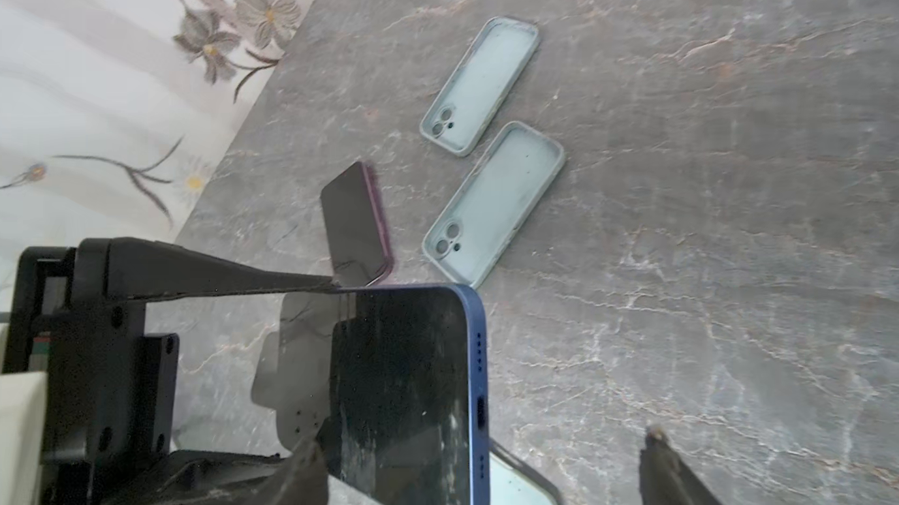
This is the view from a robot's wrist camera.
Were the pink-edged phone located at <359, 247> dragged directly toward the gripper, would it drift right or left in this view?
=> right
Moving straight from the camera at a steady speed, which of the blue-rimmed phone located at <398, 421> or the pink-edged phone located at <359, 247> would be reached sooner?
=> the blue-rimmed phone
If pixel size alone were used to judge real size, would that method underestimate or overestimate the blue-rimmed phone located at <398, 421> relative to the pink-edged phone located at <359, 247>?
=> overestimate
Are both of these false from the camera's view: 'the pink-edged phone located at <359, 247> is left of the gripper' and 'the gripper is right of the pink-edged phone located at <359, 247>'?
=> no
